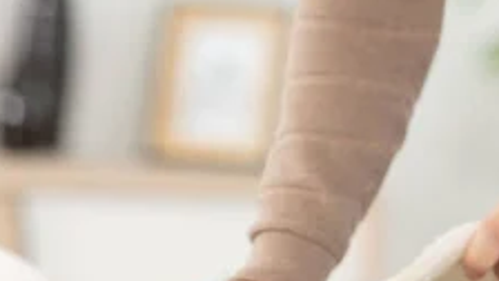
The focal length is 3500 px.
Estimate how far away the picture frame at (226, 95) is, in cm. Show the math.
Opposite edges: (216, 0), (216, 169)
True size ~ 23.6 cm
Size in the image = 169 - 0 = 169 px
Distance from the camera = focal length * true size / size in the image = 3500 * 23.6 / 169 = 488.8 cm
